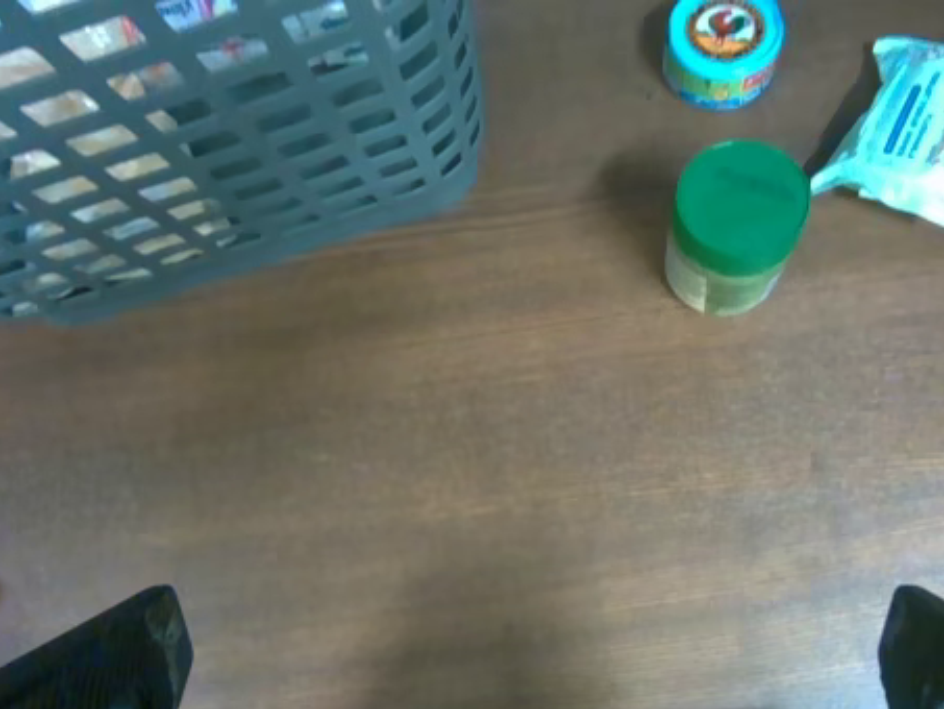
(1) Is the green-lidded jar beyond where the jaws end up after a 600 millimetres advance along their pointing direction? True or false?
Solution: false
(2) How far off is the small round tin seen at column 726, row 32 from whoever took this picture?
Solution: Close to 425 millimetres.
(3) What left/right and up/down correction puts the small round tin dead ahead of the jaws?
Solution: Just 116 millimetres right and 91 millimetres up.
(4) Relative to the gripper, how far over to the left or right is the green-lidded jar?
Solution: It comes to 99 millimetres right.
